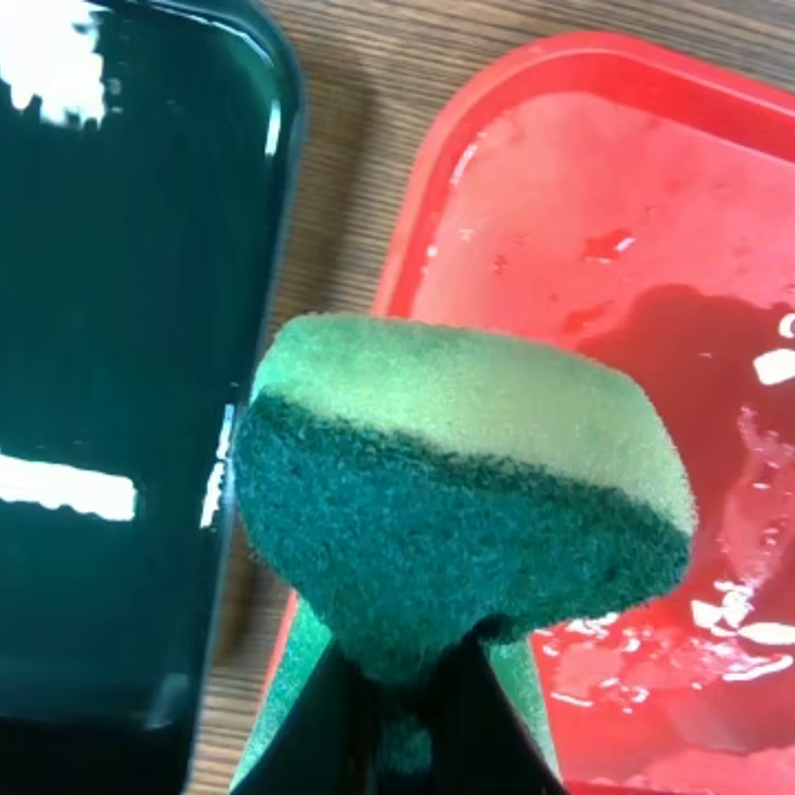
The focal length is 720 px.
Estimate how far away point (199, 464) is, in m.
0.24
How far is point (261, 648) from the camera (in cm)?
27.5
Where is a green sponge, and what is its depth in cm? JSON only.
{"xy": [467, 506], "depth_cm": 7.5}
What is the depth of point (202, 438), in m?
0.24
